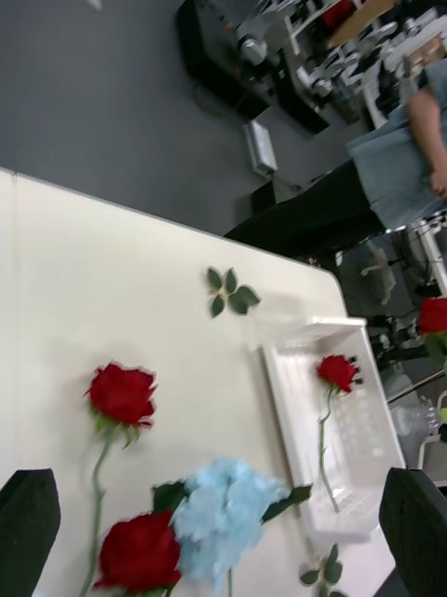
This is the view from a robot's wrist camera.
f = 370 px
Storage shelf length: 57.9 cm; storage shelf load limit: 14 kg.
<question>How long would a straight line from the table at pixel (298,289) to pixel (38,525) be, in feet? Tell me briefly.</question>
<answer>Estimated: 2.8 ft.</answer>
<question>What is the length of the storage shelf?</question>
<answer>The storage shelf is 57.9 cm long.</answer>
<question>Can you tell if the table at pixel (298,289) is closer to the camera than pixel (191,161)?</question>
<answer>yes</answer>
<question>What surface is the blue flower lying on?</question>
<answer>A white table</answer>
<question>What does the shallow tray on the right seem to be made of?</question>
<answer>White plastic</answer>
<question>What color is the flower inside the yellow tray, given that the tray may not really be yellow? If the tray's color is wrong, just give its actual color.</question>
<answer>White</answer>
